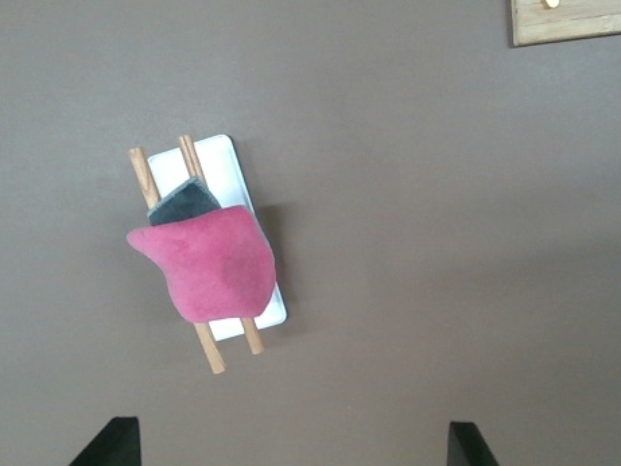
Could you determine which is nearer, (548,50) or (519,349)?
(548,50)

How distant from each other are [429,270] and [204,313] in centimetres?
29.1

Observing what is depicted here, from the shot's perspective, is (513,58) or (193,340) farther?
(193,340)

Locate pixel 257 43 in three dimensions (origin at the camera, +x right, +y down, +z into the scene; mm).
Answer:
(-60, -219, 614)

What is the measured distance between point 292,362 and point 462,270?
0.803ft

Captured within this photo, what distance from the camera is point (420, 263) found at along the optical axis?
0.641m

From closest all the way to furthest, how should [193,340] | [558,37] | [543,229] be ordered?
[558,37], [543,229], [193,340]

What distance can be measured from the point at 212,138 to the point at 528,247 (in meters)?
0.405

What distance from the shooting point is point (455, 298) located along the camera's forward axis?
2.113ft

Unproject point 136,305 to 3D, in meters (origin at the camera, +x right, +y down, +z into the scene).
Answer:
(-0.220, 0.092, 0.667)

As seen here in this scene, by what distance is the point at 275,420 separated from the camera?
680 millimetres

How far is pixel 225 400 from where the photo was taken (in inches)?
26.76

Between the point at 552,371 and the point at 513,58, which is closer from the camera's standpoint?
the point at 513,58

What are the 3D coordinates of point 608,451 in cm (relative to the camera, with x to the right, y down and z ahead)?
(39.4, 29.0, 66.1)

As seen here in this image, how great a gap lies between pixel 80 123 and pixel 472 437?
624 millimetres

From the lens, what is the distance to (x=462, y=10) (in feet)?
1.958

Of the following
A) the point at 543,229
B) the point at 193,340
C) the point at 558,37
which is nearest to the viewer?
the point at 558,37

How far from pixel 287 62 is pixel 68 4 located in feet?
0.860

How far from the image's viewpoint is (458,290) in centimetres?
64.3

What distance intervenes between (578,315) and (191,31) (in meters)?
0.582

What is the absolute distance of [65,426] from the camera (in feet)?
2.284

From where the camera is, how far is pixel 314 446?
0.682 meters

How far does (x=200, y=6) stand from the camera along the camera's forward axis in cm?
61.2
